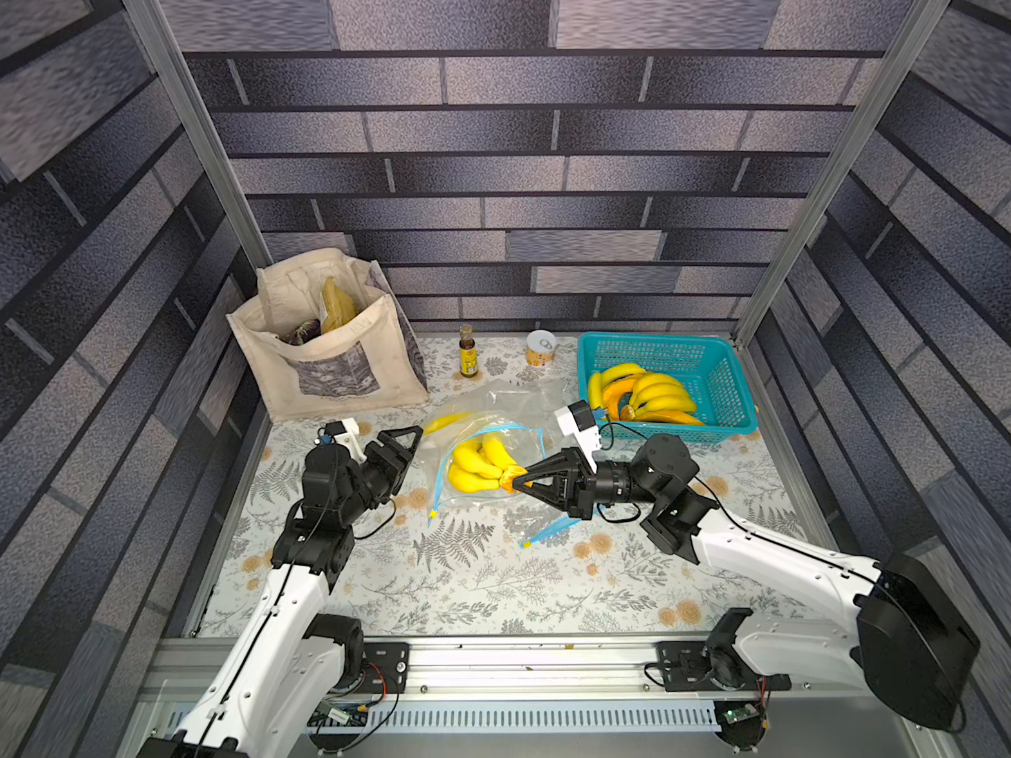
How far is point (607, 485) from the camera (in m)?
0.625
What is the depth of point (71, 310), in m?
0.602
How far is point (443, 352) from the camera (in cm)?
119.9
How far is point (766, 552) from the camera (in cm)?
51.9
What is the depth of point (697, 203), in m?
0.994
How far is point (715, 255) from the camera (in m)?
1.091
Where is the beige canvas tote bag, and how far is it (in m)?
(324, 333), 0.851 m
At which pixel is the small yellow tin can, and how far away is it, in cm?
(540, 343), 113.7 cm
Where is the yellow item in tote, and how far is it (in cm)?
(341, 306), 96.9 cm
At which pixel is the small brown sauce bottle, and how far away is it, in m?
(468, 346), 1.075 m
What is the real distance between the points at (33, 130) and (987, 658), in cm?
140.5
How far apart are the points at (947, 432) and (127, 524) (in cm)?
123.7
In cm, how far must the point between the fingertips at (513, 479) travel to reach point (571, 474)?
8.1
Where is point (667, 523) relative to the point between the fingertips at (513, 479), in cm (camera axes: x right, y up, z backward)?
19.7, -4.8, 3.9
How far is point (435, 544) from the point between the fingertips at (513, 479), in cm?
33.3
